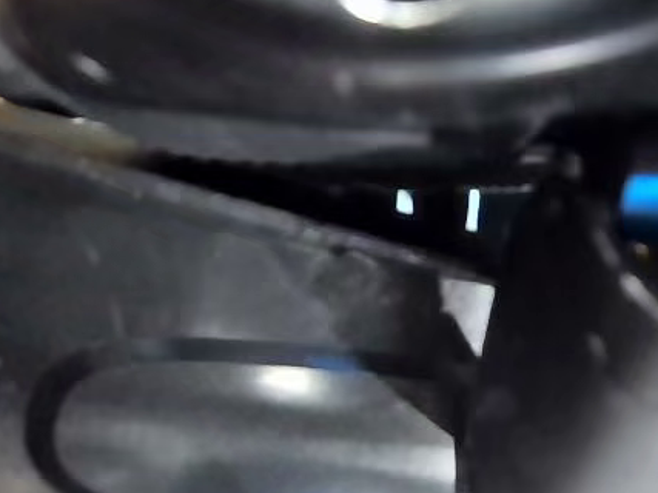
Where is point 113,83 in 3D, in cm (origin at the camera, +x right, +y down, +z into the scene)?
(-2.4, -1.8, 5.7)

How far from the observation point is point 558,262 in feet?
0.202

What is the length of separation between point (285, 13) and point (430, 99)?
0.67 inches

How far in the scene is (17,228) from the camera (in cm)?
13.5

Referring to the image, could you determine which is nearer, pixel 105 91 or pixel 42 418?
pixel 105 91

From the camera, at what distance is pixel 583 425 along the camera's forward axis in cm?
5.8

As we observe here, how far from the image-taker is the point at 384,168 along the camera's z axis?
0.211 ft

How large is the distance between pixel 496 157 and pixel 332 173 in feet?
0.077

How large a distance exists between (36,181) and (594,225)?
117mm

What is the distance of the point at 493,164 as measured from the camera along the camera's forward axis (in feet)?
0.202

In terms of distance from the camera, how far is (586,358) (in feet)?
0.184

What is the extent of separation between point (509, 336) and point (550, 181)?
28 mm

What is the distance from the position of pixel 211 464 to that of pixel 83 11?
15.0cm

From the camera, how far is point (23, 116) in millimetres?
106

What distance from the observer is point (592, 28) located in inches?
1.75

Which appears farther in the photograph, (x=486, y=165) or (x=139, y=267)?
(x=139, y=267)

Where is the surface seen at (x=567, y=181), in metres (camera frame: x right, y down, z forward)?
(0.033, -0.009, 0.060)

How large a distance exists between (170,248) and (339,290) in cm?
4.7

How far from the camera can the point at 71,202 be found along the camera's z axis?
127 millimetres

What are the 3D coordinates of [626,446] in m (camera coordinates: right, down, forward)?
(0.038, 0.026, 0.053)
